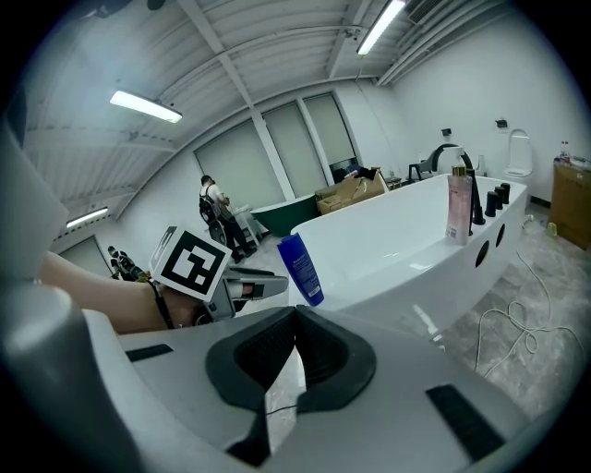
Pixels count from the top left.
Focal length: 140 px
Figure out the depth difference between the point at column 186, row 160 and the closer bottle located at column 301, row 268
No need to be exact. The point at column 186, row 160 sits 222 centimeters further back.
Report the depth value at the point at column 197, row 166. No need to be exact. Close to 257 centimeters.
Estimate, in the real 3D scene, the distance from the bottle located at column 301, row 268 to the point at column 267, row 187. No need to be exact. ~297 centimeters
Given the point at column 416, row 185 and the point at column 256, row 165, return the one closer to the camera. The point at column 416, row 185 is the nearer one.
